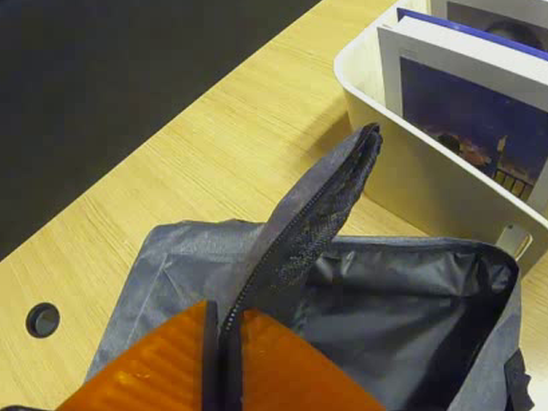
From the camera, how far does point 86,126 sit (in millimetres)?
491

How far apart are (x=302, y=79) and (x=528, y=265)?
1.378ft

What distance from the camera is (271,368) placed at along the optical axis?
0.355 feet

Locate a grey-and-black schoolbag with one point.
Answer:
[414,305]

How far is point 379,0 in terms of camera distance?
638mm

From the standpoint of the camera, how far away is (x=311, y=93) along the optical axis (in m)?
0.574

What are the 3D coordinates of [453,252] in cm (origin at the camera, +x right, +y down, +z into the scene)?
(15.7, 5.1, 35.2)

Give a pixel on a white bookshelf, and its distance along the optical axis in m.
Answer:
(429, 178), 0.347 m

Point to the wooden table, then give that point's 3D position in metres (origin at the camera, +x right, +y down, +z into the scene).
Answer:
[188,165], at (-0.114, -0.060, 0.558)

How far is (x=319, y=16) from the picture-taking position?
655 millimetres

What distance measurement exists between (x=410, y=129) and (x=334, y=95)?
274 mm

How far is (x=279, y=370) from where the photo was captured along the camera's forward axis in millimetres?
107

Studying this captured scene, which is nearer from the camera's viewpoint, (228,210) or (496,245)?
(496,245)

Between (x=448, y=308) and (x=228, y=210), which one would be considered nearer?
(x=448, y=308)

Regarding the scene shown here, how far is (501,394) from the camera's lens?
0.307 metres

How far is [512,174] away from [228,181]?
33.5cm

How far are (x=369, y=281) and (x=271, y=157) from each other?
234mm

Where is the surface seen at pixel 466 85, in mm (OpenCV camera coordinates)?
(142, -91, 276)

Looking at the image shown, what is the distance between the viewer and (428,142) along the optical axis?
0.999ft

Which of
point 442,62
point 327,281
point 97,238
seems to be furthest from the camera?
point 97,238
